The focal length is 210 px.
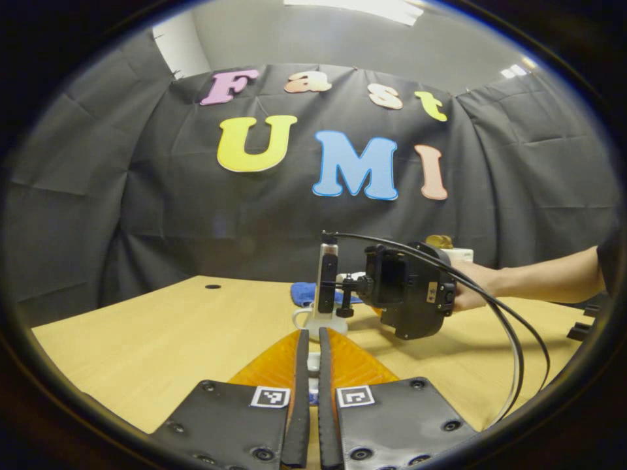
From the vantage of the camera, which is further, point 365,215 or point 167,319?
point 365,215

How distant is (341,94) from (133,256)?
1.293m

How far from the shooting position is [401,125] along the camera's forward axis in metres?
0.832

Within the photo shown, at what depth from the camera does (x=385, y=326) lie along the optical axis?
0.401 m

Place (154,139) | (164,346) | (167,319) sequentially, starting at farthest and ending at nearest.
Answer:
(154,139), (167,319), (164,346)

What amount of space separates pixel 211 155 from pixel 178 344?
799 mm

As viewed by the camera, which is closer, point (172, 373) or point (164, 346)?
point (172, 373)

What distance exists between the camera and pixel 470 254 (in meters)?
0.589

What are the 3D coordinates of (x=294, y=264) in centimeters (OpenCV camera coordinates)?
(-7.4, 13.0, 82.8)

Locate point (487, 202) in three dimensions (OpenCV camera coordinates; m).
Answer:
(0.957, -0.209, 0.850)

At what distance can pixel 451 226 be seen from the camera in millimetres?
857

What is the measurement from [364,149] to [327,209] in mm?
346

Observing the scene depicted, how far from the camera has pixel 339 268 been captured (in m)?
0.838

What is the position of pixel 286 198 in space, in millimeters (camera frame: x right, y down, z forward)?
(-105, -160, 809)

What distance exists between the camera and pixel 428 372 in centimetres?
20.5

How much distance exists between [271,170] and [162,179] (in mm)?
496

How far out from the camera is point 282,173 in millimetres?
803

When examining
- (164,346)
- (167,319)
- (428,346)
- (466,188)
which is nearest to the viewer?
(164,346)

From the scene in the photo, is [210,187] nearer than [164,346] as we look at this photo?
No

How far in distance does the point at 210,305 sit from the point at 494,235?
1360 mm

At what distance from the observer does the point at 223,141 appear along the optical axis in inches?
30.18

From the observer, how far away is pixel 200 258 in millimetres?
794

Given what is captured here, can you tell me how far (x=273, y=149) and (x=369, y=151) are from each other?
40.8 cm
